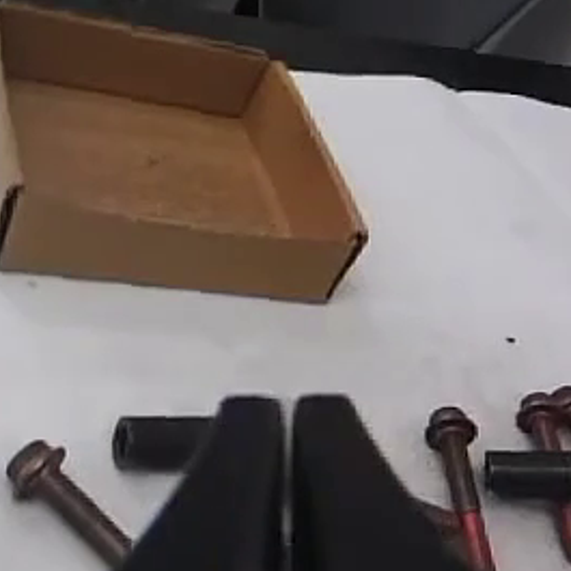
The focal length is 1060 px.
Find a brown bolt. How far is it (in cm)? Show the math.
Location: (33, 470)
Opposite edges: (22, 450), (97, 553)
Apparent size = √((97 - 22)² + (553 - 450)²) = 127 px
Actual size ≈ 3.8 cm
Depth = focal length · actual size / apparent size = 1060 · 3.8 / 127 = 31.7 cm
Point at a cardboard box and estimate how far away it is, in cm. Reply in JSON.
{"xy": [151, 156], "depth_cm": 51.0}
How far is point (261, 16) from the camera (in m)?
1.368
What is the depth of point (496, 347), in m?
0.487
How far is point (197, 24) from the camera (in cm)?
65.9
